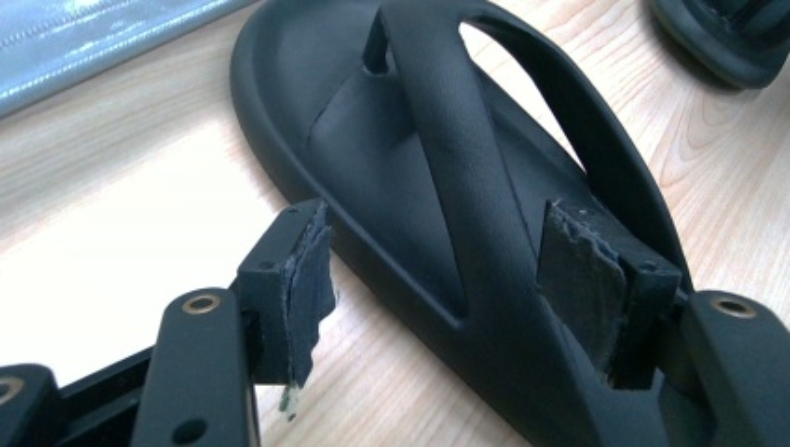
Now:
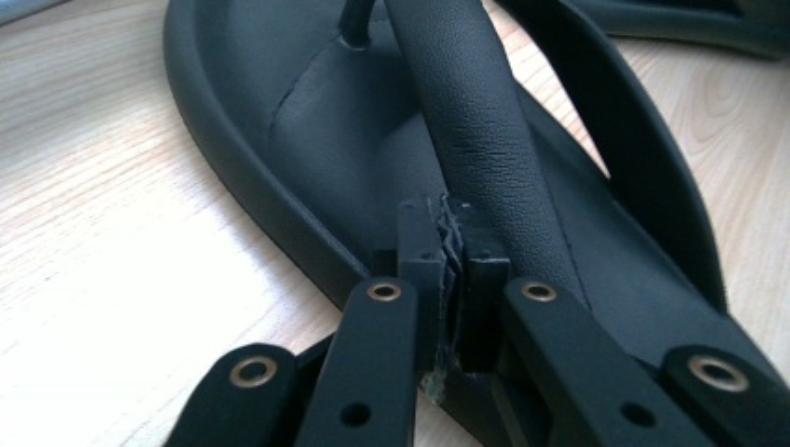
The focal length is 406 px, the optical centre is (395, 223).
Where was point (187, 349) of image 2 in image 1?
hidden
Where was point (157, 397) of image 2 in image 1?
hidden
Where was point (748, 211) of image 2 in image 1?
[740, 212]
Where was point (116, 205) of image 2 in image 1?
[194, 195]
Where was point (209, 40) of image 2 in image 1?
[264, 70]
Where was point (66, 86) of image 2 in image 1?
[160, 108]
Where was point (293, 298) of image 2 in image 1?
hidden
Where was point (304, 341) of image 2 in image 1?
hidden
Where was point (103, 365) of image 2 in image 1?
hidden
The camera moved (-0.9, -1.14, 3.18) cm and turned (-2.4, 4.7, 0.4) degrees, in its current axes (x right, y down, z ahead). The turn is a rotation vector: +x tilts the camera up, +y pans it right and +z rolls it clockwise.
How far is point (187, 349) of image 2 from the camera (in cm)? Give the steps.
Same point in image 1: hidden, so can't triangulate
Estimated depth ≈ 10.9 cm
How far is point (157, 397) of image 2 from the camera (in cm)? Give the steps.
Same point in image 1: hidden, so can't triangulate
Estimated depth ≈ 10.3 cm
